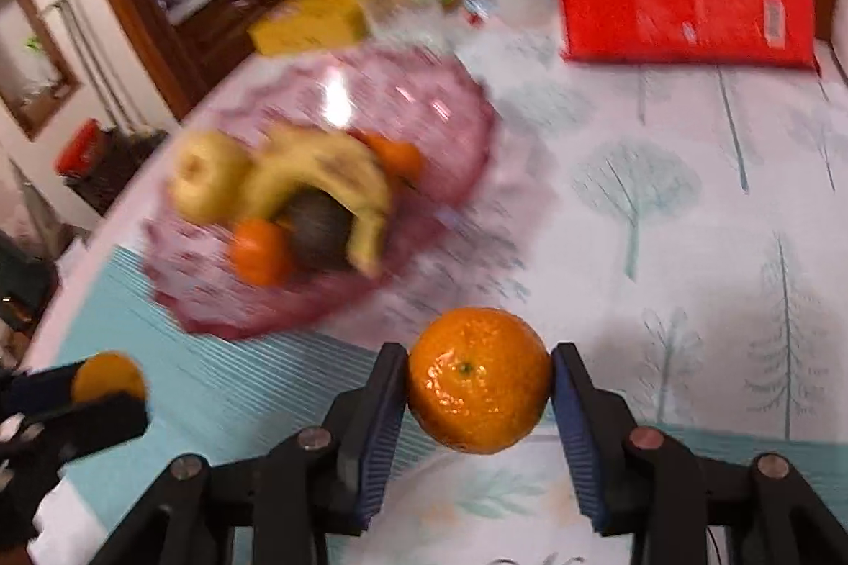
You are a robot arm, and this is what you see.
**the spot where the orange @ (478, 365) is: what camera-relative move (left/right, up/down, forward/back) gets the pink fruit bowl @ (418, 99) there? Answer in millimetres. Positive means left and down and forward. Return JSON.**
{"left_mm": -48, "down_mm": 142, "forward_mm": -239}

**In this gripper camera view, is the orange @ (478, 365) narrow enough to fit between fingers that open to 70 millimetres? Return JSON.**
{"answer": true}

